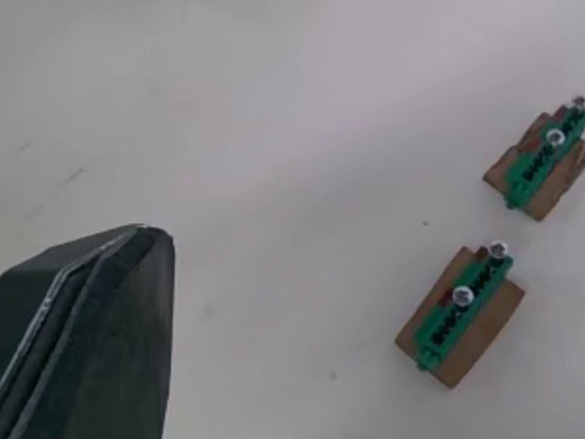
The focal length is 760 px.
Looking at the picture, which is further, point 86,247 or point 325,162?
point 325,162

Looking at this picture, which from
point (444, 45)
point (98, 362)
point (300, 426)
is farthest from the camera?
point (444, 45)

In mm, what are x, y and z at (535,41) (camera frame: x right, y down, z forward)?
(104, -76, 316)

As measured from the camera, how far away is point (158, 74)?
0.317 metres

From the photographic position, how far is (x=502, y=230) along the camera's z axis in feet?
0.914

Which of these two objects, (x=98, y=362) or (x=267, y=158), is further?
(x=267, y=158)

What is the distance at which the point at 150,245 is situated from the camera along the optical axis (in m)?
0.092

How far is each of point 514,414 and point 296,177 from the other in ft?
0.386

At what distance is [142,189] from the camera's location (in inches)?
11.59

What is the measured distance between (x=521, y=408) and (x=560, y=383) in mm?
17

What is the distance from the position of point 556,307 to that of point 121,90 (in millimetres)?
191

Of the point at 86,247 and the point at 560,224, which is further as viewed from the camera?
the point at 560,224

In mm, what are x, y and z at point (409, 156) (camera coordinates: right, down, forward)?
(46, -25, 294)

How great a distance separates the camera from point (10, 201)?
0.295 meters

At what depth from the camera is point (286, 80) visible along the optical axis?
31.2 cm

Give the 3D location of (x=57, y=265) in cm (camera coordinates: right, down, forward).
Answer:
(-2.3, 0.5, 7.8)

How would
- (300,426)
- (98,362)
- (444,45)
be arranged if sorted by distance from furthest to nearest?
1. (444,45)
2. (300,426)
3. (98,362)

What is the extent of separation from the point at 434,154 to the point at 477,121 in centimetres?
2.4

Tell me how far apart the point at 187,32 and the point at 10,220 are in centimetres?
10.6

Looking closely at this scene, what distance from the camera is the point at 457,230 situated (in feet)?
0.918

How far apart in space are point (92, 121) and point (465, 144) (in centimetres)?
14.8

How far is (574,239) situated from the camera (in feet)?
0.904

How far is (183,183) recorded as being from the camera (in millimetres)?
294
